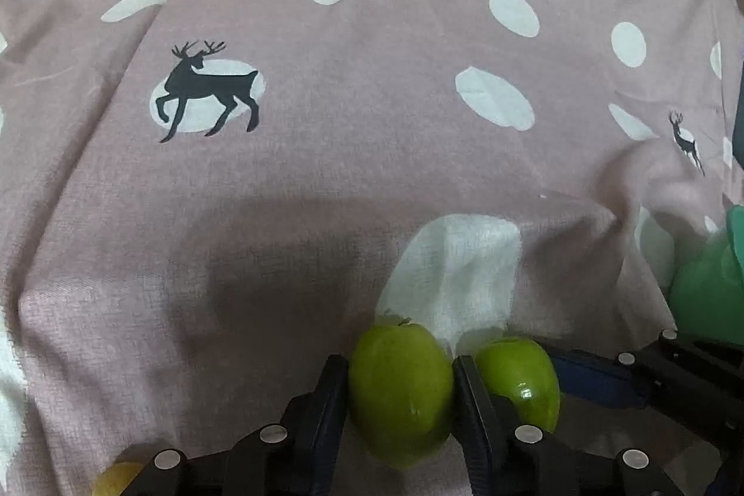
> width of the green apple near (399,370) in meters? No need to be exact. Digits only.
0.03
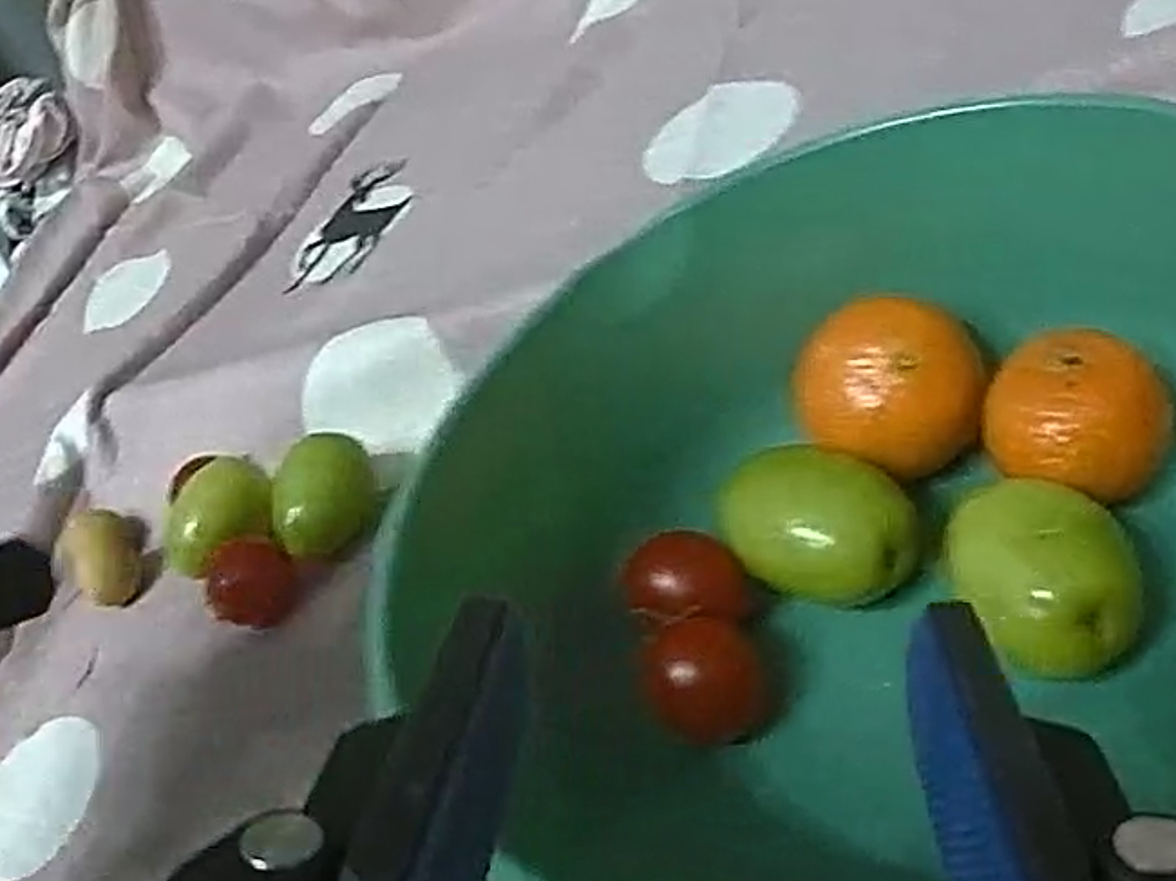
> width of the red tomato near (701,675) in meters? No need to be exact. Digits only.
0.03
